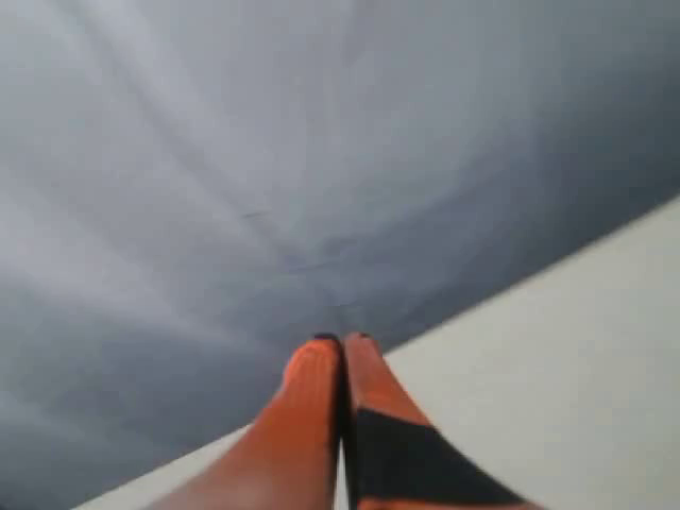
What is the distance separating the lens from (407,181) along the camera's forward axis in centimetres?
50.5

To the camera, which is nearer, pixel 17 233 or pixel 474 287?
pixel 17 233

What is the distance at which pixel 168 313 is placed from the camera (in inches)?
20.40

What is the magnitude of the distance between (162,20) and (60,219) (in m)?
0.183

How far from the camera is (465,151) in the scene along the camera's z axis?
50.3 cm

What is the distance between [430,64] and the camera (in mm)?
441

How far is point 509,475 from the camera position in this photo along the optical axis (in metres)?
0.348

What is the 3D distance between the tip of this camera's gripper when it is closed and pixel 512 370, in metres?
0.318

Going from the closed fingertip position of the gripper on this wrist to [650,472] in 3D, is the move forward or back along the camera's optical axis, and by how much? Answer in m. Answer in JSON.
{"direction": "forward", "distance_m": 0.207}

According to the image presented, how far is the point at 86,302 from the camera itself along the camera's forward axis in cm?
48.3

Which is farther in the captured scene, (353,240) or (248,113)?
(353,240)

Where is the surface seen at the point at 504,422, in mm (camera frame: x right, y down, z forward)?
(117, 135, 374)

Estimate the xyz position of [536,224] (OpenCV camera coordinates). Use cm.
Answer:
(22.1, -0.8, 58.8)

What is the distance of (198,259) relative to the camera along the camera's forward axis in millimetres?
489

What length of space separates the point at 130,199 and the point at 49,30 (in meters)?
0.139

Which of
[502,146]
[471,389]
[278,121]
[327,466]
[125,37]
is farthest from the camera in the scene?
[502,146]

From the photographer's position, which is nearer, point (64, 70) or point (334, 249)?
point (64, 70)

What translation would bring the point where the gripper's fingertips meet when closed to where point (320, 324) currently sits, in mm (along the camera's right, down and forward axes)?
(-22, 73, 467)

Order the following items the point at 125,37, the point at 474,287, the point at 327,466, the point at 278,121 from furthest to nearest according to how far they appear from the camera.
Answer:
the point at 474,287
the point at 278,121
the point at 125,37
the point at 327,466

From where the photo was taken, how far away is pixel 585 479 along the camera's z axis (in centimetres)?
33.4

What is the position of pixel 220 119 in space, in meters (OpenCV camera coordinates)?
(-0.094, -0.089, 0.416)

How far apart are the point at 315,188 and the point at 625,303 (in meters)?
0.273

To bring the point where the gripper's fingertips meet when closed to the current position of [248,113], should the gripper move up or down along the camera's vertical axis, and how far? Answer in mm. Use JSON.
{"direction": "up", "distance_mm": 127}

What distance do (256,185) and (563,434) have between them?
0.304 m

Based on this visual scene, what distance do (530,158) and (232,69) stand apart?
1.018 ft

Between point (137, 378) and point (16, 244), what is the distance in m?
0.201

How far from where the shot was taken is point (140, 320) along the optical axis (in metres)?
0.513
